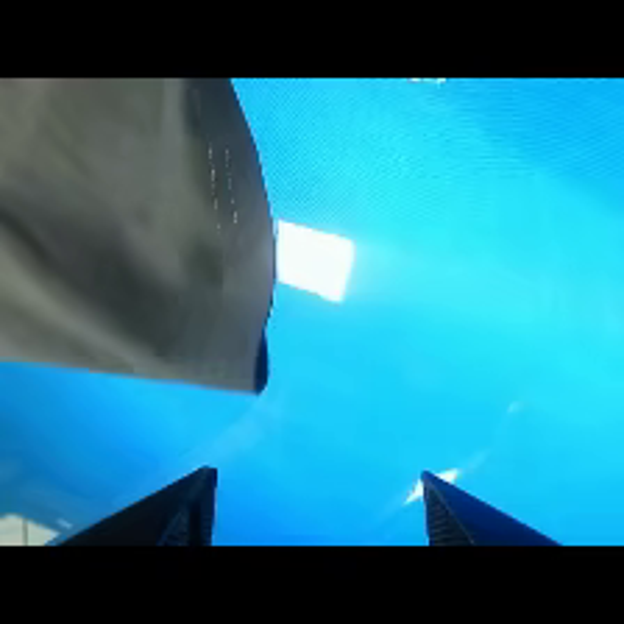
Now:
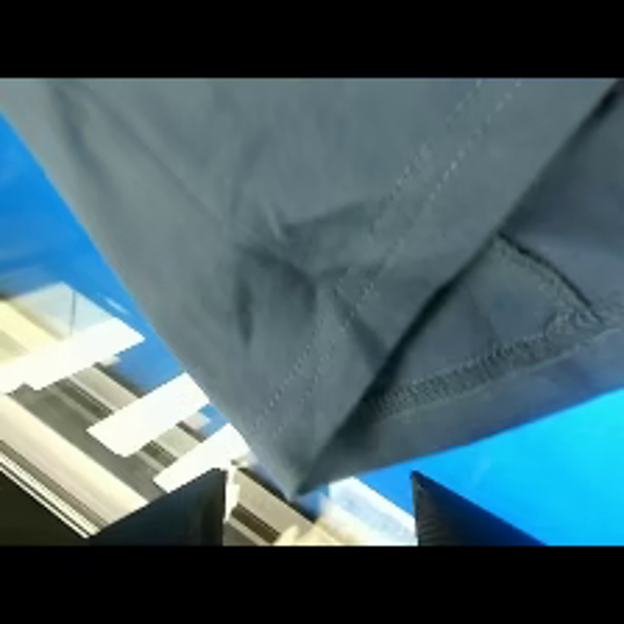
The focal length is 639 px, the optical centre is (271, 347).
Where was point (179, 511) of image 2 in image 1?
on the gripper
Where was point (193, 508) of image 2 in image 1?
on the gripper
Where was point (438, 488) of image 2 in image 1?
on the gripper
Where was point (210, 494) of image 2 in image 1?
on the gripper
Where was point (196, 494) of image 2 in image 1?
on the gripper
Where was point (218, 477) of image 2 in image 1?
on the gripper
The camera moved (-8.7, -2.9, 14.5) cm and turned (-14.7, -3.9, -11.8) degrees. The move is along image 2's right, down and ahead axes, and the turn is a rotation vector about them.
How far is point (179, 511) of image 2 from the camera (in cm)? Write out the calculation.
In image 1: it moves with the camera, so can't triangulate
Estimated depth: about 13.1 cm
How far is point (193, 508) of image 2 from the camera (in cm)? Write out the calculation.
In image 1: it moves with the camera, so can't triangulate
Estimated depth: about 13.3 cm
